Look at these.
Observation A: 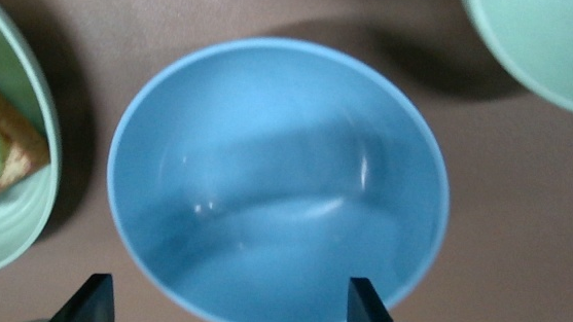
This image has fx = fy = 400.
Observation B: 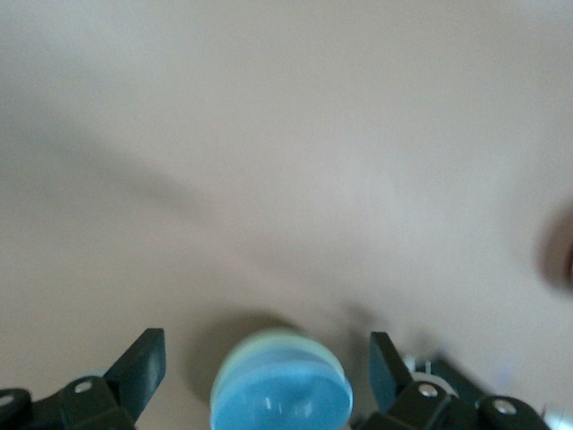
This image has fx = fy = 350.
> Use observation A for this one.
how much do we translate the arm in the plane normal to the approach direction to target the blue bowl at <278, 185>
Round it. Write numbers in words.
two centimetres to the right, four centimetres up
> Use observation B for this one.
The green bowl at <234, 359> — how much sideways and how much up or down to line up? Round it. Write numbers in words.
four centimetres to the left, seven centimetres down
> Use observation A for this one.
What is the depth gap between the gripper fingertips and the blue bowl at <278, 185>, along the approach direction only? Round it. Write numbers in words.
five centimetres
